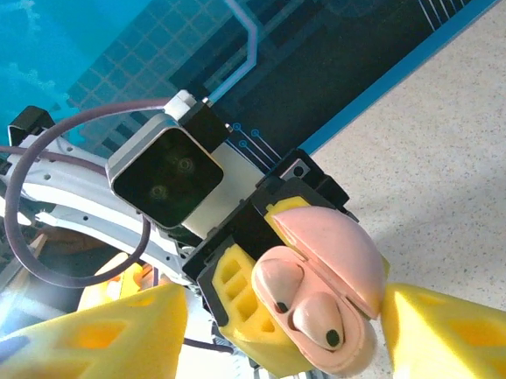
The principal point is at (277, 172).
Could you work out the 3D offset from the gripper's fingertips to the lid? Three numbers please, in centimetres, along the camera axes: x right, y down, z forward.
(1.3, -1.6, 0.9)

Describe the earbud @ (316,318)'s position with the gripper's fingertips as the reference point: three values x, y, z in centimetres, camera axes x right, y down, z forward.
(1.0, 0.8, 0.6)

